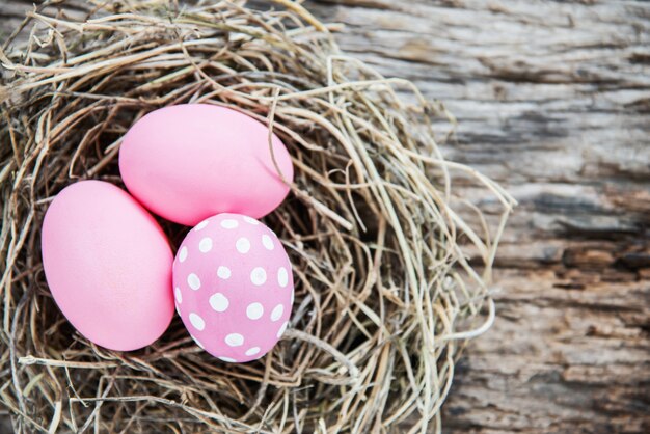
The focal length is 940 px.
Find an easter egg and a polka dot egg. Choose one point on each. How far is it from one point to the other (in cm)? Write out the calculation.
Easter egg: pixel (202, 164), depth ≈ 31.0 cm
Polka dot egg: pixel (233, 287), depth ≈ 30.5 cm
Gap across the image ≈ 4.1 cm
Depth gap = 31.0 - 30.5 = 0.5 cm
Straight-line distance = sqrt(gap across the image^2 + depth gap^2) = sqrt(4.1^2 + 0.5^2) = 4.1 cm
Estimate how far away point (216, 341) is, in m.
0.311
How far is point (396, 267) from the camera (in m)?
0.361
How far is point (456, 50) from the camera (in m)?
0.388
